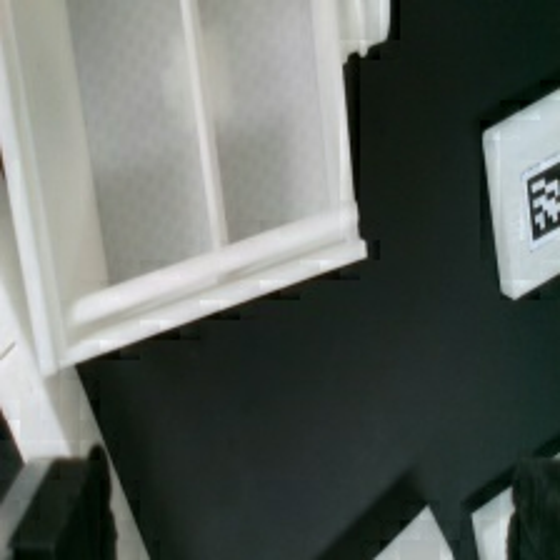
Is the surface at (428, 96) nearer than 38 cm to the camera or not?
yep
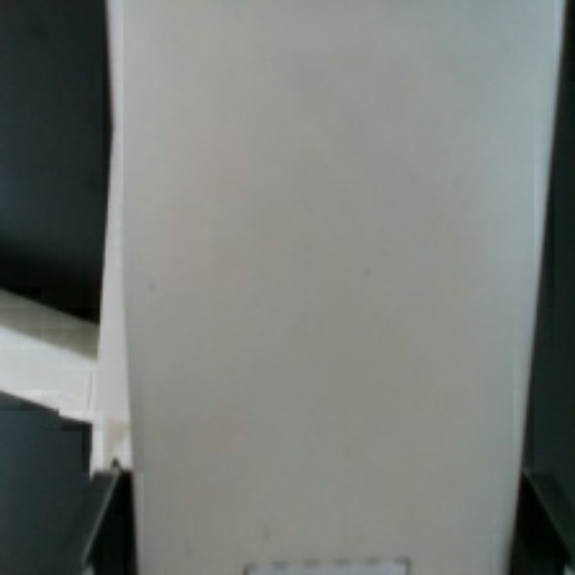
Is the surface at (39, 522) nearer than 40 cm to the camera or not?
yep
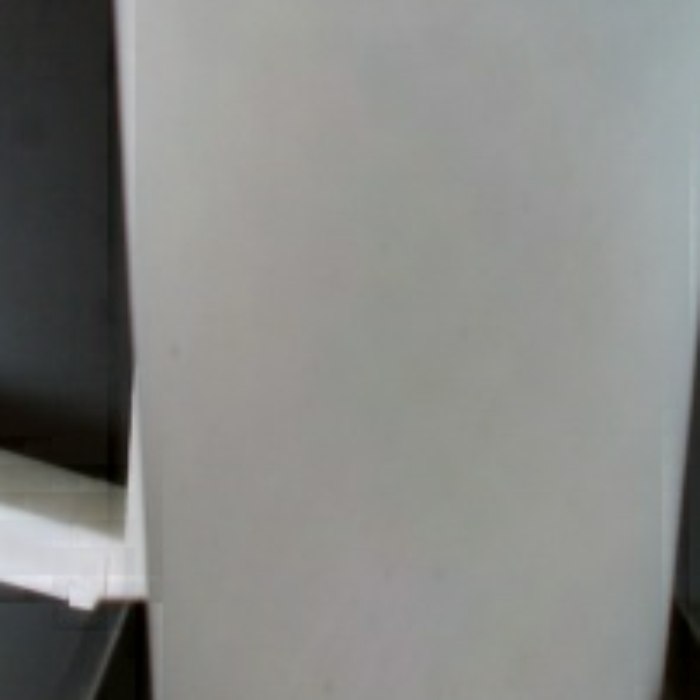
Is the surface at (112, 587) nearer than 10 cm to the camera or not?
nope
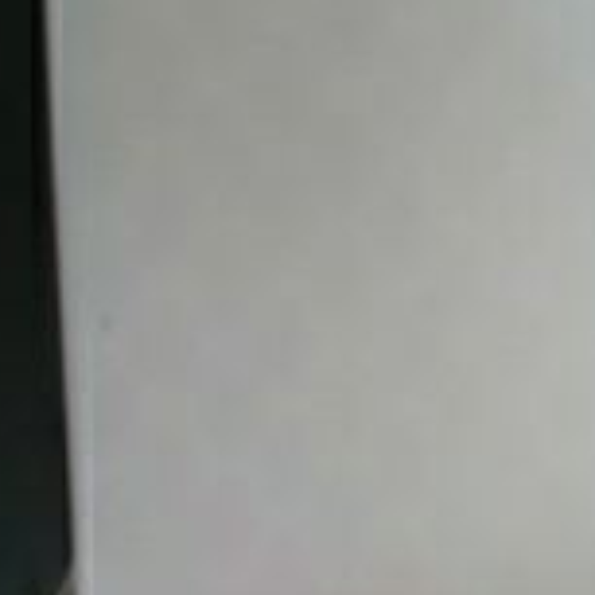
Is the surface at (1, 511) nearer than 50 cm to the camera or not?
yep
